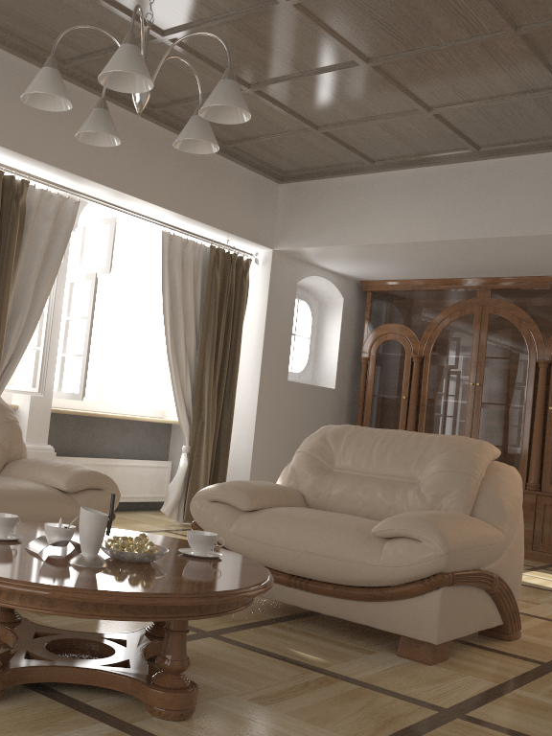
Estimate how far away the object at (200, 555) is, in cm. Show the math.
Endpoints: (178, 551), (222, 556)
True size ≈ 14.9 cm
Apparent size = √((222 - 178)² + (556 - 551)²) = 44 px
Focal length ≈ 850 px
Depth = focal length · true size / apparent size = 850 · 14.9 / 44 = 287.8 cm
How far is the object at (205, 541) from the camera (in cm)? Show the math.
Endpoints: (188, 541), (223, 541)
True size ≈ 11.9 cm
Apparent size = 223 - 188 = 35 px
Depth = focal length · true size / apparent size = 850 · 11.9 / 35 = 289.0 cm
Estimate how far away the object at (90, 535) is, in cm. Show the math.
Endpoints: (112, 493), (101, 566)
True size ≈ 21.8 cm
Apparent size = √((112 - 101)² + (566 - 493)²) = 74 px
Depth = focal length · true size / apparent size = 850 · 21.8 / 74 = 250.4 cm
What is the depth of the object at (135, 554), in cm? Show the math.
Endpoints: (103, 547), (166, 553)
True size ≈ 19.6 cm
Apparent size = √((166 - 103)² + (553 - 547)²) = 63 px
Depth = focal length · true size / apparent size = 850 · 19.6 / 63 = 264.4 cm
